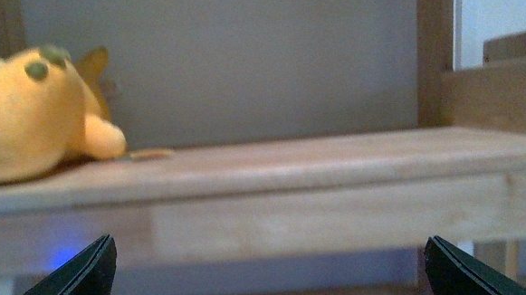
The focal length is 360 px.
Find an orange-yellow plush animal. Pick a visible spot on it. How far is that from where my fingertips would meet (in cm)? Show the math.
Where the fingertips would meet: at (266, 249), depth ~ 10.0 cm
Orange-yellow plush animal: at (27, 112), depth ~ 28.9 cm
Ahead = object depth - fingertip depth = 28.9 - 10.0 = 18.9 cm
Right of the fingertips ~ -17.8 cm
Down from the fingertips ~ -6.8 cm
Straight-line distance = sqrt(ahead**2 + right**2 + down**2) = sqrt(18.9**2 + (-17.8)**2 + (-6.8)**2) = 26.8 cm
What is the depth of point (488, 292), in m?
0.077
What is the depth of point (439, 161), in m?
0.284
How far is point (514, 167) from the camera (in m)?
0.283
